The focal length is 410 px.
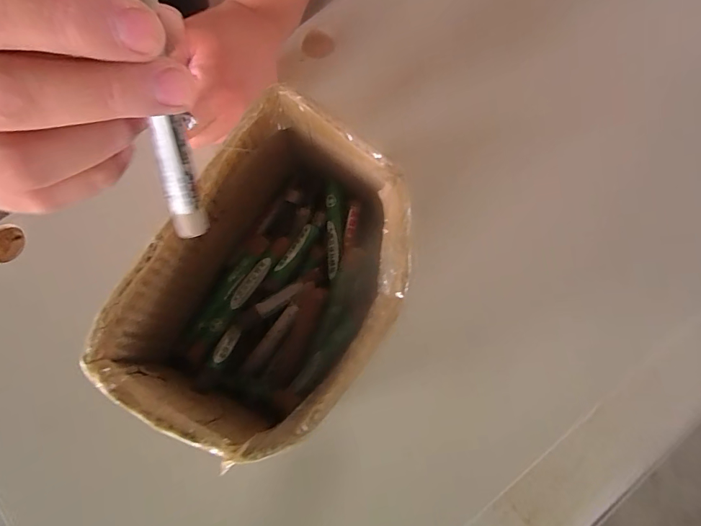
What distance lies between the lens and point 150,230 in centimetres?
49.4

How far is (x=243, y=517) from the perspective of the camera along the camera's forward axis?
522 millimetres

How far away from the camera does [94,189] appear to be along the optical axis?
16.6 cm

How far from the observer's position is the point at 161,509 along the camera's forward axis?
0.451m

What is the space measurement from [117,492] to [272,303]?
297 mm

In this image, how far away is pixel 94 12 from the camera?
0.118m

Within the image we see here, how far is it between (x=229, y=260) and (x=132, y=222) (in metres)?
0.245

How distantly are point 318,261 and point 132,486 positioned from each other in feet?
1.112

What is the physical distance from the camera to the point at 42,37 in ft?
0.378

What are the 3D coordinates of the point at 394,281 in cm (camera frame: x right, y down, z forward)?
(2.4, 1.0, 22.7)

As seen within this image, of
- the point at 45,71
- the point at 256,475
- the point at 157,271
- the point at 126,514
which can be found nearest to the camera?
the point at 45,71

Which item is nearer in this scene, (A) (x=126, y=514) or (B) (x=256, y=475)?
(A) (x=126, y=514)

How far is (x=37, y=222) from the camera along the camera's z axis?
15.48 inches

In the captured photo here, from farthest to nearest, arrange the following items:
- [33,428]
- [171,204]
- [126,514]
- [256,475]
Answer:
1. [256,475]
2. [126,514]
3. [33,428]
4. [171,204]

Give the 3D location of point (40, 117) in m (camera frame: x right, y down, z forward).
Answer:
(-0.095, -0.045, 0.125)

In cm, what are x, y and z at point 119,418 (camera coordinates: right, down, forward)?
(-24.7, 16.7, 43.5)

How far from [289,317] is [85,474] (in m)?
0.280

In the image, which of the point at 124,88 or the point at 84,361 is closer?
the point at 124,88

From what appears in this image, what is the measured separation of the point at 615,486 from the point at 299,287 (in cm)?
33.4

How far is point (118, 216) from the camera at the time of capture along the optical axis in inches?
18.38

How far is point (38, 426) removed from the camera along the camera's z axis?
1.153 ft

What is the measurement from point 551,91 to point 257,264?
0.519m

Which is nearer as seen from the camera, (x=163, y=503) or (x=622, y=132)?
(x=163, y=503)
